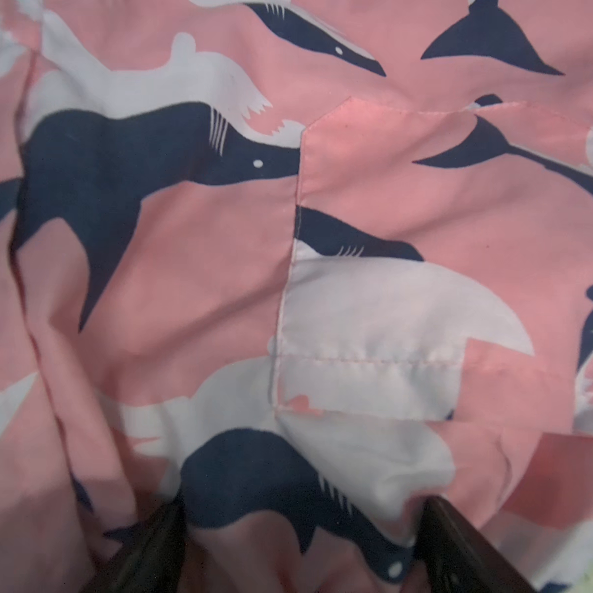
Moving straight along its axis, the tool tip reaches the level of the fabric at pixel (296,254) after 4 centimetres.
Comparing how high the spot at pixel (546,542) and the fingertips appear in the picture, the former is lower.
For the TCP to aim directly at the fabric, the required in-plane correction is 0 centimetres to the left and 6 centimetres up.
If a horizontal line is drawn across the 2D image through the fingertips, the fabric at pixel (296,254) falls above it.
